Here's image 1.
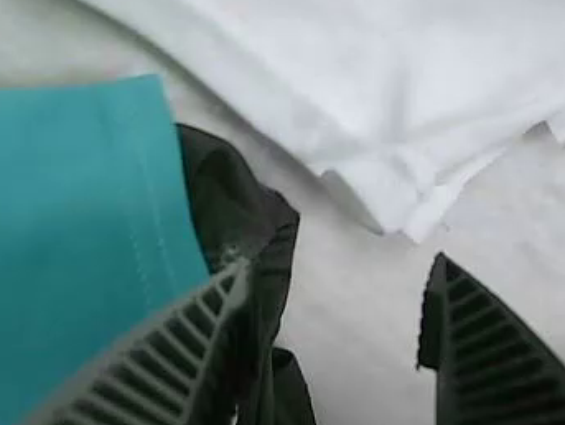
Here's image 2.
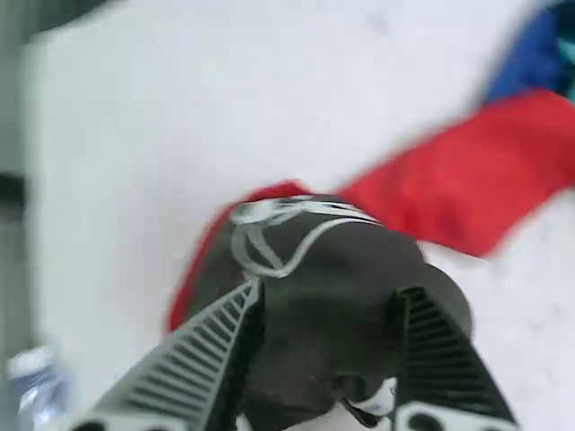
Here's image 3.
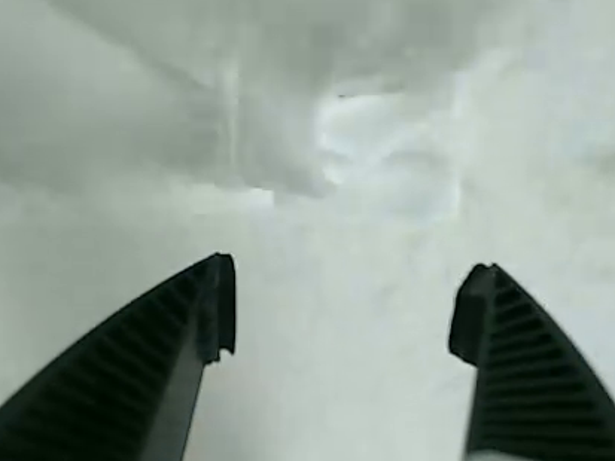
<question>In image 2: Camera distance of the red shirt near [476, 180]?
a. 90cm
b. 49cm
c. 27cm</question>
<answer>c. 27cm</answer>
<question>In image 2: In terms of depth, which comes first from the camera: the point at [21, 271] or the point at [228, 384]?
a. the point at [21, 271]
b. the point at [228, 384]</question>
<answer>b. the point at [228, 384]</answer>
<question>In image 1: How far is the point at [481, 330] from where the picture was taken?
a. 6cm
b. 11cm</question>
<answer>b. 11cm</answer>
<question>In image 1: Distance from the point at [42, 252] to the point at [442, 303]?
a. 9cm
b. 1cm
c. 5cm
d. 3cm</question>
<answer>a. 9cm</answer>
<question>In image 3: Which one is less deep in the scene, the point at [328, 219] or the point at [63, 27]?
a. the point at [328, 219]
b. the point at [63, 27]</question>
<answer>b. the point at [63, 27]</answer>
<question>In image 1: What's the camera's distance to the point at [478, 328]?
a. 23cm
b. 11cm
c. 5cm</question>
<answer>b. 11cm</answer>
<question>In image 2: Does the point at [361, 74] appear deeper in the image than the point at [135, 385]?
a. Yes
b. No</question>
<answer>a. Yes</answer>
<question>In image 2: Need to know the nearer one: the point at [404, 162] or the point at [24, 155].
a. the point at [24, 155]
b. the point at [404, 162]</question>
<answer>b. the point at [404, 162]</answer>
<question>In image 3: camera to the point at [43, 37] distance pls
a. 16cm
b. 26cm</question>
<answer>a. 16cm</answer>
